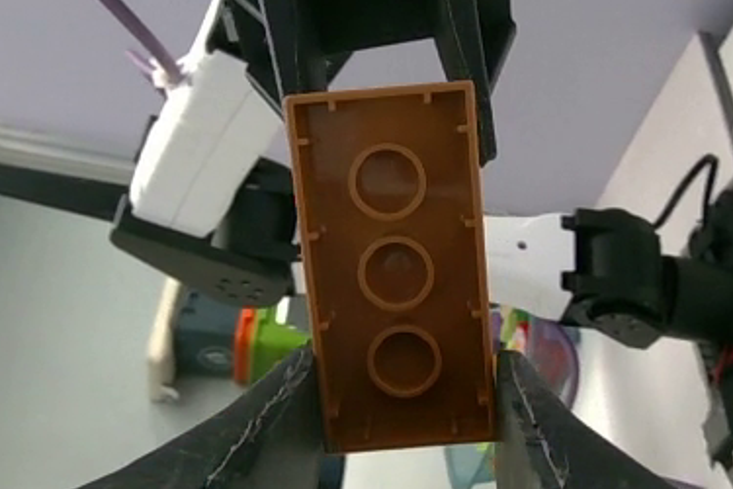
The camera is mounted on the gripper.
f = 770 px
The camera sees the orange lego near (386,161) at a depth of 5 inches.
